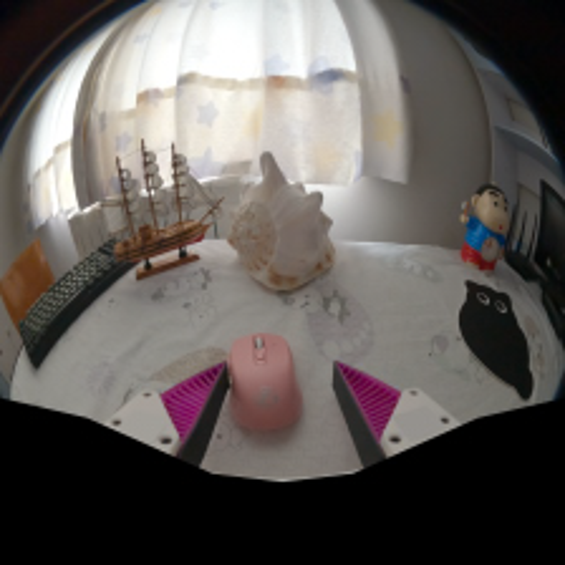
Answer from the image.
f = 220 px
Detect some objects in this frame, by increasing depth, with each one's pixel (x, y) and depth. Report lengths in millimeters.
- white conch shell: [278, 230], 303 mm
- wooden model ship: [152, 238], 326 mm

